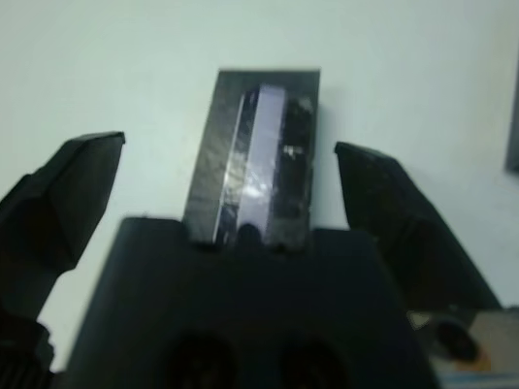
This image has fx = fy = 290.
* **the box located at (252, 178) grasp width (inches):** 2.1
* **the box located at (252, 178) camera range (inches):** 5.0
